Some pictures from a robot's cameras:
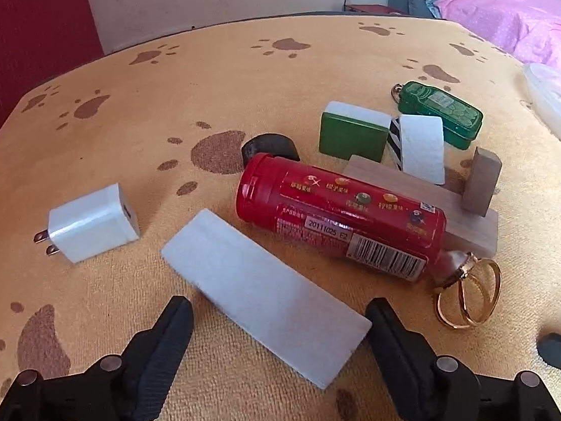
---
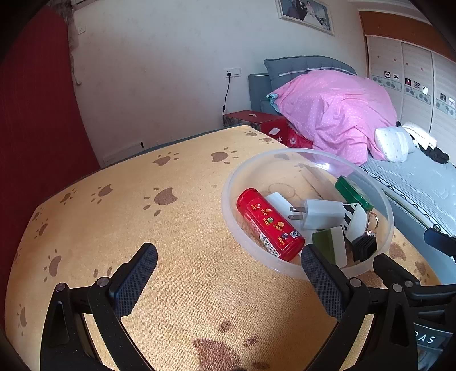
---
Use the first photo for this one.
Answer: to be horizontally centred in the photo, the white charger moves right.
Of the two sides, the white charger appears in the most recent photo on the right.
